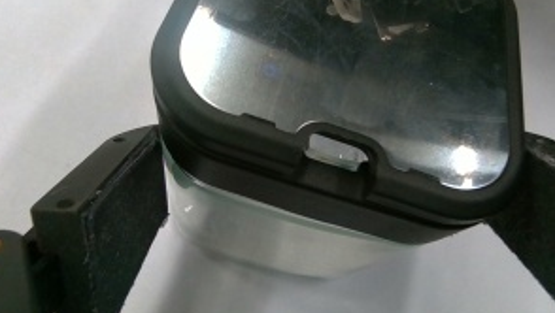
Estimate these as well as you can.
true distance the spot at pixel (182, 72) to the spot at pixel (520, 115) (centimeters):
7
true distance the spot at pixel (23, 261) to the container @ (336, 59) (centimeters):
6
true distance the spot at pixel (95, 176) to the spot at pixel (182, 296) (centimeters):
8
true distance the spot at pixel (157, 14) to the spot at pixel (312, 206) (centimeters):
13
